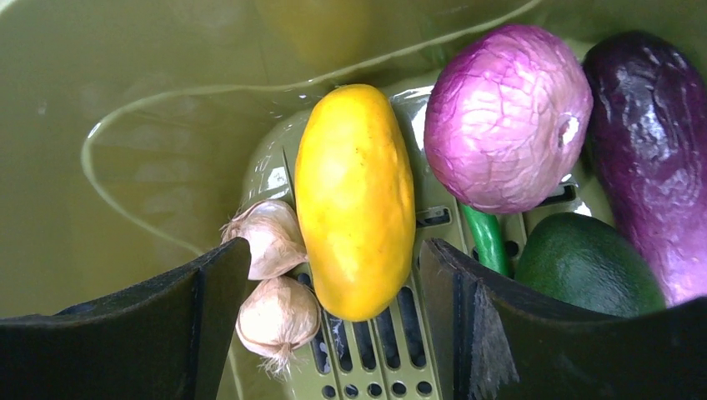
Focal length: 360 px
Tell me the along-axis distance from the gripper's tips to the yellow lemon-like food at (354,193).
2.3 cm.
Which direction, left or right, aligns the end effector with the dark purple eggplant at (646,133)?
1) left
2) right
2
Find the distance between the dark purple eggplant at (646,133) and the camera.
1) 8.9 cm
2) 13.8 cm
2
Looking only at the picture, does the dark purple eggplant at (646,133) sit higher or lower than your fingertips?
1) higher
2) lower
1
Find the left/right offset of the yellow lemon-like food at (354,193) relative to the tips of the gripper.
0.9 cm right.
